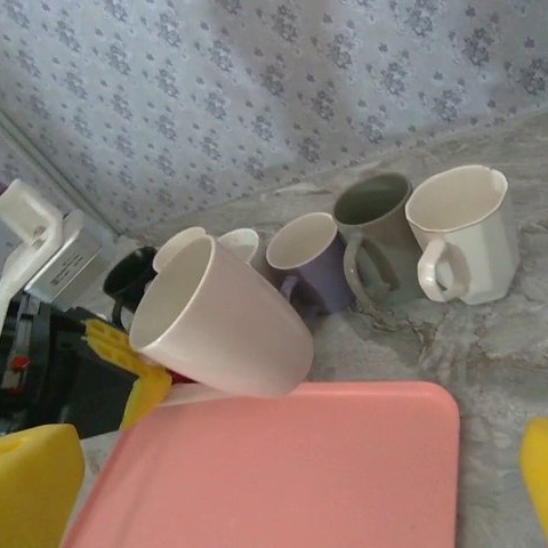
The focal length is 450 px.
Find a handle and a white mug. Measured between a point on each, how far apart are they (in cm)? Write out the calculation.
Handle: at (436, 250), depth ≈ 35.3 cm
White mug: at (212, 322), depth ≈ 24.9 cm
Gap in the image plane ≈ 16.4 cm
Depth gap = 35.3 − 24.9 = 10.4 cm
Total distance = √(gap in the image plane² + depth gap²) = √(16.4² + 10.4²) = 19.4 cm
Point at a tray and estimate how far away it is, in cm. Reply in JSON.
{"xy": [335, 465], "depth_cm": 37.5}
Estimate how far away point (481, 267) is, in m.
0.37
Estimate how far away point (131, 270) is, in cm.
63.0
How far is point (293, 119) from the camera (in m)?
0.73
